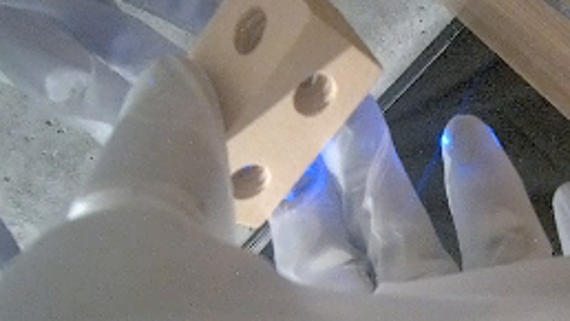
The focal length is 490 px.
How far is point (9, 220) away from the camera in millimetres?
836

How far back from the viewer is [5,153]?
2.574 feet

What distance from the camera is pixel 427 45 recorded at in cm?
81.1

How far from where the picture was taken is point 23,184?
2.673ft
